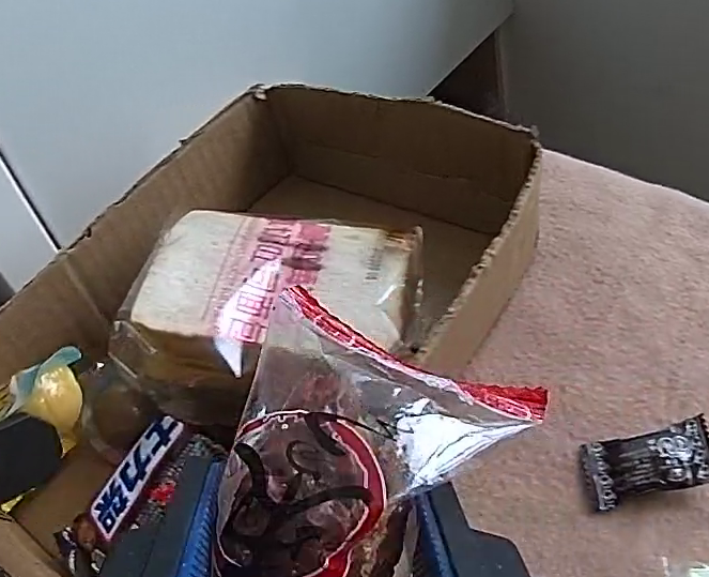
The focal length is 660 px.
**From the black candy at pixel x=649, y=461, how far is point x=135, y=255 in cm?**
24.4 cm

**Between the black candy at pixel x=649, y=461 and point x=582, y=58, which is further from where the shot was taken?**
Point x=582, y=58

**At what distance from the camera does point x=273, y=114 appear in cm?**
35.0 cm

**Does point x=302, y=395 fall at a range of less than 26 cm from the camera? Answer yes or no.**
Yes

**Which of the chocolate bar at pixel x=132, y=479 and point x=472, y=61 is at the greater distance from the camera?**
Point x=472, y=61

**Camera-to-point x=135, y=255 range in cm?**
30.6 cm

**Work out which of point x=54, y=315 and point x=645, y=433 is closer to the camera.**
Point x=645, y=433

